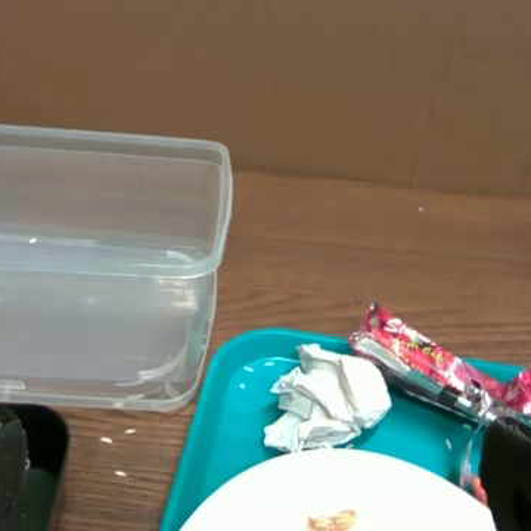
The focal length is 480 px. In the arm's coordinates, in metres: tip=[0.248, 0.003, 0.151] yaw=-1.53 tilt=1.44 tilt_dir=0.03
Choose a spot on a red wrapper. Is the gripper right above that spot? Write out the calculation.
Red wrapper: pixel (524, 396)
Where the gripper would land: below the image
Gap right in the image ≈ 0.166 m
Gap up in the image ≈ 0.125 m
Image right, in the arm's axes = (cos(yaw), sin(yaw)) = (cos(-1.53), sin(-1.53)) = (0.041, -0.999)
Image up, in the arm's axes = (-sin(yaw), cos(yaw)) = (0.999, 0.041)
Move = gap right × image right + gap up × image up = 0.166 × (0.041, -0.999) + 0.125 × (0.999, 0.041) = (0.132, -0.161) m
Goal = tip + move = (0.248, 0.003) + (0.132, -0.161) = (0.380, -0.158) m
Length of the move = √(0.132² + (-0.161)²) = 0.208 m
Lined up (within 0.02 m)? 0.208 ≥ 0.02, so no
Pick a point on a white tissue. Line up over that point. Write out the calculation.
White tissue: pixel (334, 390)
Where the gripper would land: below the image
Gap right in the image ≈ 0.059 m
Gap up in the image ≈ 0.132 m
Image right, in the arm's axes = (cos(yaw), sin(yaw)) = (cos(-1.53), sin(-1.53)) = (0.041, -0.999)
Image up, in the arm's axes = (-sin(yaw), cos(yaw)) = (0.999, 0.041)
Move = gap right × image right + gap up × image up = 0.059 × (0.041, -0.999) + 0.132 × (0.999, 0.041) = (0.134, -0.054) m
Goal = tip + move = (0.248, 0.003) + (0.134, -0.054) = (0.382, -0.051) m
Length of the move = √(0.134² + (-0.054)²) = 0.144 m
Already lined up (within 0.02 m)? 0.144 ≥ 0.02, so no
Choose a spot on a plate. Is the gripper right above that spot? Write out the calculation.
Plate: pixel (304, 486)
Where the gripper would land: below the image
Gap right in the image ≈ 0.041 m
Gap up in the image ≈ 0.081 m
Image right, in the arm's axes = (cos(yaw), sin(yaw)) = (cos(-1.53), sin(-1.53)) = (0.041, -0.999)
Image up, in the arm's axes = (-sin(yaw), cos(yaw)) = (0.999, 0.041)
Move = gap right × image right + gap up × image up = 0.041 × (0.041, -0.999) + 0.081 × (0.999, 0.041) = (0.083, -0.038) m
Goal = tip + move = (0.248, 0.003) + (0.083, -0.038) = (0.331, -0.035) m
Length of the move = √(0.083² + (-0.038)²) = 0.091 m
Lined up (within 0.02 m)? 0.091 ≥ 0.02, so no
